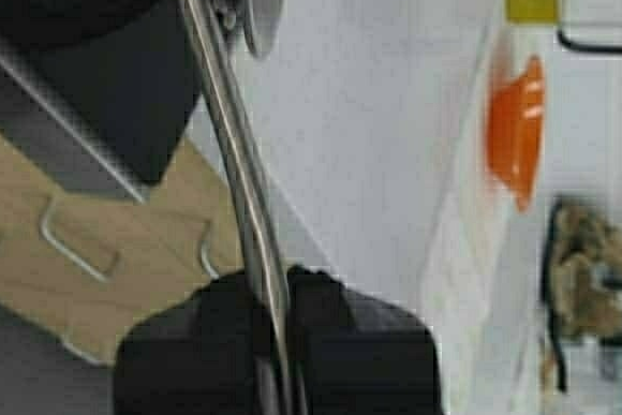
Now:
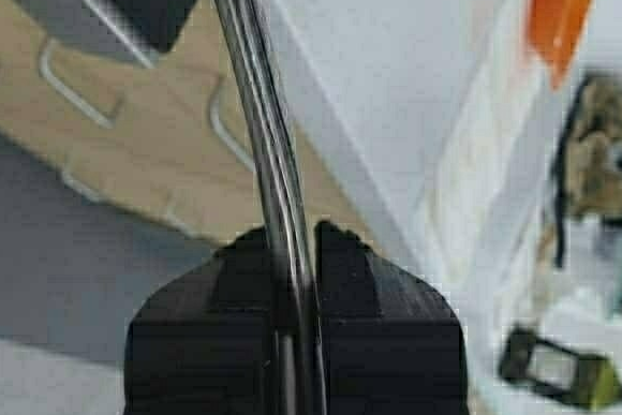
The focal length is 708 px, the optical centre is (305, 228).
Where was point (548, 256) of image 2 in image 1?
[551, 383]
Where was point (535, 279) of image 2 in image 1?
[543, 408]
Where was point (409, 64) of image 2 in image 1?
[377, 194]
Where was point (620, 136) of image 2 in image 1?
[600, 256]
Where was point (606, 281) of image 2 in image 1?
[614, 404]
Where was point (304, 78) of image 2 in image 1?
[280, 209]
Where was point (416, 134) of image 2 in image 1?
[393, 258]
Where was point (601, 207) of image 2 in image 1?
[593, 327]
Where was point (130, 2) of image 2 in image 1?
[121, 144]
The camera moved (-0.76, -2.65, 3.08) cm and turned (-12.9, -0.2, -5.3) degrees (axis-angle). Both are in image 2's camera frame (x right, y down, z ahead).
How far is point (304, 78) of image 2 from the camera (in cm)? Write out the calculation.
Match in image 1: (280, 209)
Lens distortion: small
With the camera's turn undone = (280, 209) rotated by (12.9, 0.2, 5.3) degrees = (291, 44)
Disparity in y = 44 - 78 = -34 px
Pixels from centre = 44 - 228 = -184 px
Depth = (focal length · move down - pixels from centre · move ahead) / disparity = (708 · (-2.65) - (-184) · 3.08) / (-34) = (-1876.2 - (-566.72)) / (-34) = -1309.48 / (-34) = 38.5 cm
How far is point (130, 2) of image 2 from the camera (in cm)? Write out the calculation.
Match in image 1: (121, 144)
Lens distortion: small
With the camera's turn undone = (121, 144) rotated by (12.9, 0.2, 5.3) degrees = (130, -43)
Disparity in y = -43 - 2 = -45 px
Pixels from centre = -43 - 228 = -271 px
Depth = (focal length · move down - pixels from centre · move ahead) / disparity = (708 · (-2.65) - (-271) · 3.08) / (-45) = (-1876.2 - (-834.68)) / (-45) = -1041.52 / (-45) = 23.1 cm
